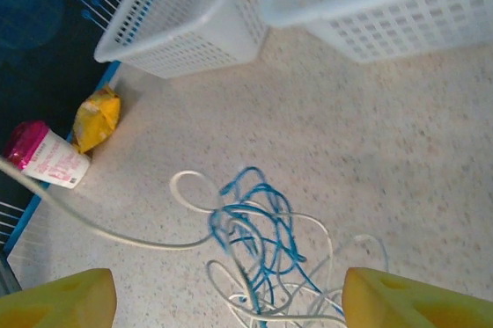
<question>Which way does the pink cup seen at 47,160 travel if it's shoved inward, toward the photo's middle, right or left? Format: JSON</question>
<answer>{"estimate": "right"}</answer>
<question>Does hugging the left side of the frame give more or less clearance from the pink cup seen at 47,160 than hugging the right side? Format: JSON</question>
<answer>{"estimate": "less"}</answer>
